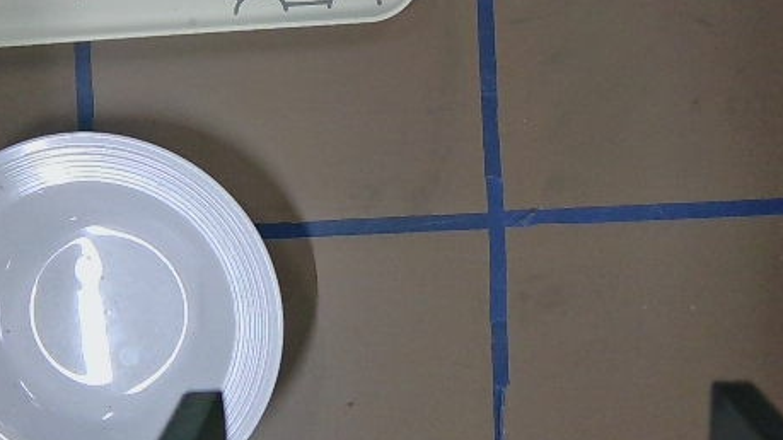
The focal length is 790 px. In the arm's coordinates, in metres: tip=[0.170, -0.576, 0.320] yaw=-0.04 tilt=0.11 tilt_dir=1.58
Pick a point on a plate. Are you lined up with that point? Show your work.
Plate: pixel (87, 280)
Going straight down, the gripper lands at: (430, 223)
Error right in the picture ~ -0.207 m
Error up in the picture ~ -0.031 m
Picture right, in the arm's axes = (cos(yaw), sin(yaw)) = (cos(-0.04), sin(-0.04)) = (0.999, -0.040)
Picture up, in the arm's axes = (-sin(yaw), cos(yaw)) = (0.040, 0.999)
Move = error right * picture right + error up * picture up = -0.207 * (0.999, -0.040) + (-0.031) * (0.040, 0.999) = (-0.208, -0.023) m
Target = tip + move = (0.170, -0.576) + (-0.208, -0.023) = (-0.038, -0.599) m
Length of the move = sqrt((-0.208)**2 + (-0.023)**2) = 0.209 m
Lined up (within 0.02 m)? 0.209 >= 0.02, so no
